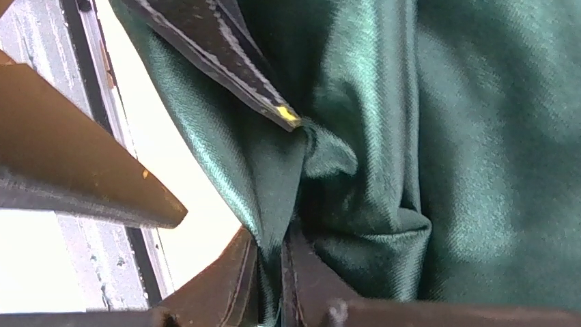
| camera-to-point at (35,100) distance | 5 inches |
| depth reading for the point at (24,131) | 4 inches |
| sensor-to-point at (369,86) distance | 4 inches |
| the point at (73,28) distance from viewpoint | 10 inches |
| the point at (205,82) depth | 5 inches |
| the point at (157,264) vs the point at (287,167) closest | the point at (287,167) |
